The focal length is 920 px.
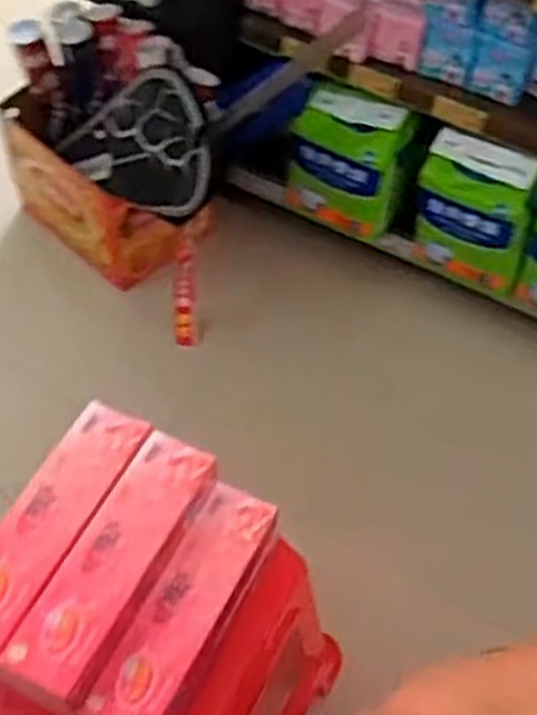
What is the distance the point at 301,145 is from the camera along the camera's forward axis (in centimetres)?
157.4

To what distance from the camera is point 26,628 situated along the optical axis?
32.23 inches

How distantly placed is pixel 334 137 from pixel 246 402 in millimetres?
553

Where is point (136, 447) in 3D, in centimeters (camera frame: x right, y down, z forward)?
(-13.1, 9.0, 91.8)

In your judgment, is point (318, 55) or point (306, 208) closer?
point (318, 55)

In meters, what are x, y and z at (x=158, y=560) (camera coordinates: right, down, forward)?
(-0.103, 0.191, 0.867)

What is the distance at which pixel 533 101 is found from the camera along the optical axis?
57.75 inches

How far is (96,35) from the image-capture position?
5.428ft

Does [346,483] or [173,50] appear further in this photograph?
[346,483]

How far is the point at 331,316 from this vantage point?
174.9 centimetres

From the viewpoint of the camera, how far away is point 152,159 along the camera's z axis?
1.441m

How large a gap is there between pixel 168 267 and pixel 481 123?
605mm

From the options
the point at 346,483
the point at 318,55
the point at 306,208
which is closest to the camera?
the point at 318,55

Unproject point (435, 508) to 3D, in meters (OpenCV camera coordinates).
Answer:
(0.349, 0.314, 1.900)

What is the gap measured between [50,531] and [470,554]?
1.251m

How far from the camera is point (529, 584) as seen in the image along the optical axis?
188.5 centimetres

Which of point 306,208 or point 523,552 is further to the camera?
point 523,552

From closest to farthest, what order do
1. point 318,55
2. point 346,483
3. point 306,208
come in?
point 318,55 < point 306,208 < point 346,483

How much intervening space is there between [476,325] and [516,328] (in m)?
0.079

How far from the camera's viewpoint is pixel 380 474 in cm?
186.8

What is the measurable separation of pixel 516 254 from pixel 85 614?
1.000m

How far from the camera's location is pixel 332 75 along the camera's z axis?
1.518m

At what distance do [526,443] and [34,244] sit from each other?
1.052 metres
